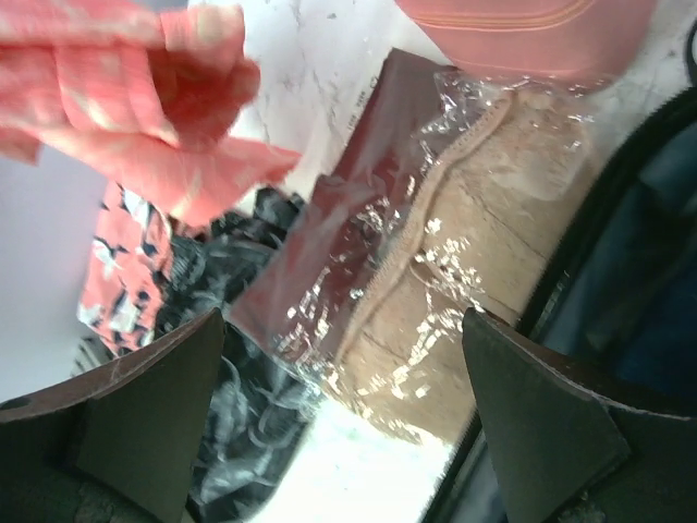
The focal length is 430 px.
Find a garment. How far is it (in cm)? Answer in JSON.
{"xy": [499, 196], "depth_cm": 26.3}
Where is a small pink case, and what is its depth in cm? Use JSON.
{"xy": [579, 43], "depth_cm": 22.4}
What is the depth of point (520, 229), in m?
0.255
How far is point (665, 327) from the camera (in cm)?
18.7
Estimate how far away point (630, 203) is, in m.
0.186
